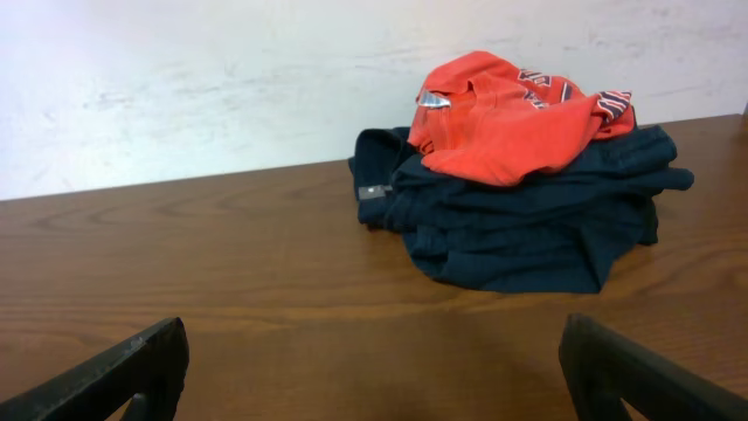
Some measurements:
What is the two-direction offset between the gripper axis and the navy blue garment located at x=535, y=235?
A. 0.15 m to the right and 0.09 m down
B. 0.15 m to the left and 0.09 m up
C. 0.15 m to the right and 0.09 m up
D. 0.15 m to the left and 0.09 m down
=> A. 0.15 m to the right and 0.09 m down
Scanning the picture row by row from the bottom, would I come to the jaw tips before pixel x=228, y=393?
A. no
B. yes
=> A. no
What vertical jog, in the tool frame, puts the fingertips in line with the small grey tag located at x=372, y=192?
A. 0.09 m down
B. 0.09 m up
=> A. 0.09 m down
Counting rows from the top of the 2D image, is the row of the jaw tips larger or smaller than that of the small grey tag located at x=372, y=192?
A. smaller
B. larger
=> B. larger
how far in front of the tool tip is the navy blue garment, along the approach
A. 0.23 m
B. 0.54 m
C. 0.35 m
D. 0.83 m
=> A. 0.23 m
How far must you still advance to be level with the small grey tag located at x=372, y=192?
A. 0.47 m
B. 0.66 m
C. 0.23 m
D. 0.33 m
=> D. 0.33 m
